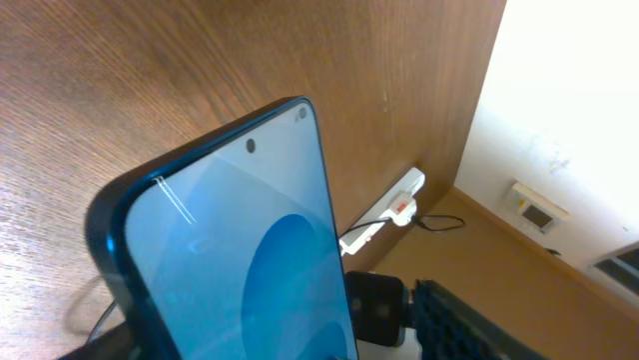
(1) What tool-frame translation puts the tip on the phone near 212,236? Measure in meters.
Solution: 0.021 left, 0.034 up, 0.018 back
